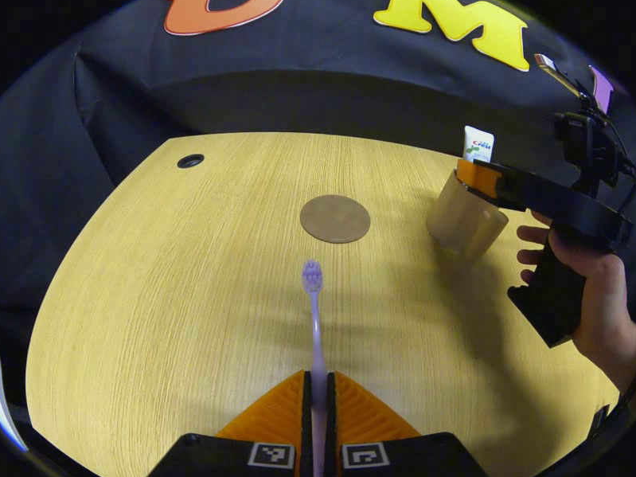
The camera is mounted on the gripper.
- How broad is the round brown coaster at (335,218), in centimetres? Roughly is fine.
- 9cm
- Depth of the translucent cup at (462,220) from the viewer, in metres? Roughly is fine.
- 0.26m
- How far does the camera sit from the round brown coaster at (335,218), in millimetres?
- 306mm
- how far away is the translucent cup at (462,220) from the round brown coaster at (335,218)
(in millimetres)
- 156mm
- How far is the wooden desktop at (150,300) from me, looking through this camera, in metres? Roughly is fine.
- 0.21m
